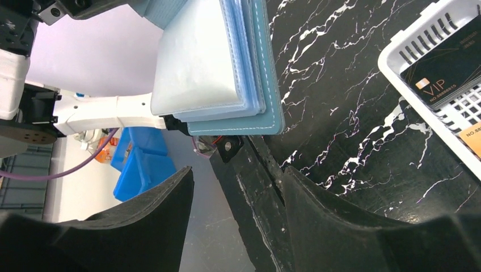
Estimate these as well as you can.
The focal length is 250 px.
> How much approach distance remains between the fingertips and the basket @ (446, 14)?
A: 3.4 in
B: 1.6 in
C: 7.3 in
C
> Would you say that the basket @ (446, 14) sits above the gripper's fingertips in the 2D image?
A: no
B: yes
B
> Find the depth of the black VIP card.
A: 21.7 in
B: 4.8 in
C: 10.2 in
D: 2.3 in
C
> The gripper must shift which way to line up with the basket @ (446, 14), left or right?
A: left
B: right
B
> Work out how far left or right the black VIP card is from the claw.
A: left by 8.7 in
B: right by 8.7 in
B
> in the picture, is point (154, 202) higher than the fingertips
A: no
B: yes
A
